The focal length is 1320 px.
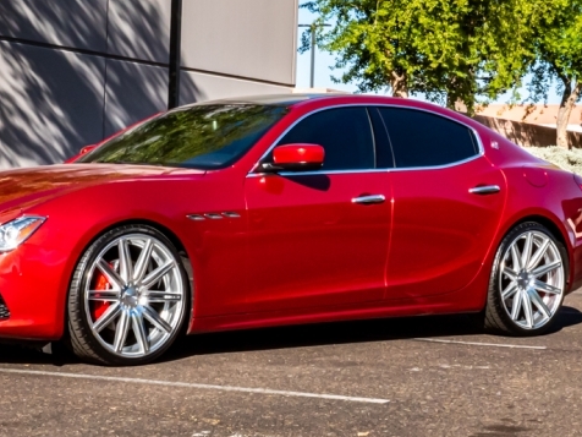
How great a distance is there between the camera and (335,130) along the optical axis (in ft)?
27.6

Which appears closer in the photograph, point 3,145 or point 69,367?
point 69,367

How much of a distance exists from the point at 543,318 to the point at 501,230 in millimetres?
747

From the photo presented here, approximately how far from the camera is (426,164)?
8.70 metres

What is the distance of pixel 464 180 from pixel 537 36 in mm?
24359

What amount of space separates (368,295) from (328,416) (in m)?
2.37

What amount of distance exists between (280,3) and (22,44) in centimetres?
698

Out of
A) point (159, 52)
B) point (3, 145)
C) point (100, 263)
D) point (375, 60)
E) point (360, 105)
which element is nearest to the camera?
point (100, 263)

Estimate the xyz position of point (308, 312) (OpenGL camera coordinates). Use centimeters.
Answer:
(11, -57, -800)

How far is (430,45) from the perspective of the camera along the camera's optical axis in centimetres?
2532

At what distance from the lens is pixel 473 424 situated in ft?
19.4

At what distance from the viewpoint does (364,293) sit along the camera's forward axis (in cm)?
826

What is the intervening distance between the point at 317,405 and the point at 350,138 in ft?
8.61

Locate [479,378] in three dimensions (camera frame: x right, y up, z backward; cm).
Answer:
(103, -87, -725)

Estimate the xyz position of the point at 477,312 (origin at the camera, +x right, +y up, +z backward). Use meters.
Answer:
(1.30, -0.66, -9.29)

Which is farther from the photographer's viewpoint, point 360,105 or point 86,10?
point 86,10

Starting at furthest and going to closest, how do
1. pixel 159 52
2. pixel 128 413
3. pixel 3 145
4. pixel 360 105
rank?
1. pixel 159 52
2. pixel 3 145
3. pixel 360 105
4. pixel 128 413

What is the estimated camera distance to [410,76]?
2658 centimetres

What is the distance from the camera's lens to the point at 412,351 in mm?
8278

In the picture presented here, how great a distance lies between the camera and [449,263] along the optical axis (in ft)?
28.5

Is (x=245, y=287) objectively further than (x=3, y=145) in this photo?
No

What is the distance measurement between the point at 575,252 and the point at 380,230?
72.6 inches

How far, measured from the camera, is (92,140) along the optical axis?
1789 cm
